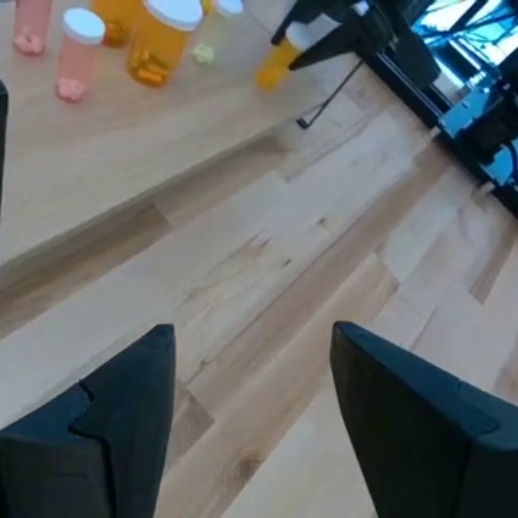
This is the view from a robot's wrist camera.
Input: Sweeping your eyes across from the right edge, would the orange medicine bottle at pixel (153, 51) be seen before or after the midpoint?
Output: After.
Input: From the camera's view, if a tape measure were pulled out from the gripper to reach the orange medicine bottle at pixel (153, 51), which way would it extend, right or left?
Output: Left.
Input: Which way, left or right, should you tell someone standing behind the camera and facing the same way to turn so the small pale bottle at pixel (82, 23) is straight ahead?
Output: Left.
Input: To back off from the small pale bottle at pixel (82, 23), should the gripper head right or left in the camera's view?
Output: Right.
